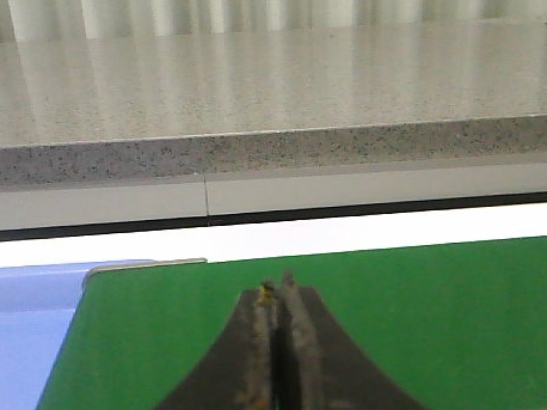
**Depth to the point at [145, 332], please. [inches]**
12.5

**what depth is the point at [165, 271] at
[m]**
0.370

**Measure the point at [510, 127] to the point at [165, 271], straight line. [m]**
0.355

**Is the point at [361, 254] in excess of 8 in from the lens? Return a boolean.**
True

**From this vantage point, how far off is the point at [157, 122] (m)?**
0.568

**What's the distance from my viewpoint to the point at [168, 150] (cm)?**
53.1

